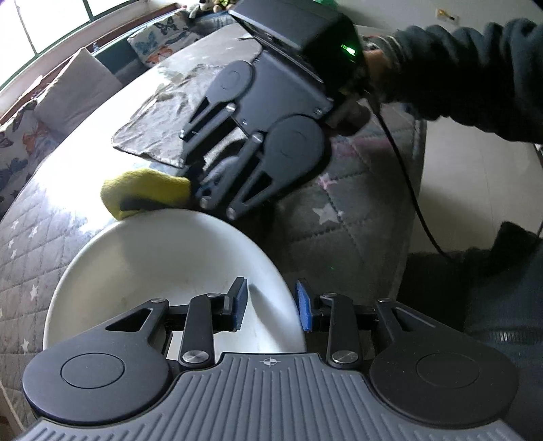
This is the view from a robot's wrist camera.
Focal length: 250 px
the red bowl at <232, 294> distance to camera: Not in the image
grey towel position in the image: <163, 126>
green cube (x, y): Green cube not found
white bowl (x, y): <163, 258>
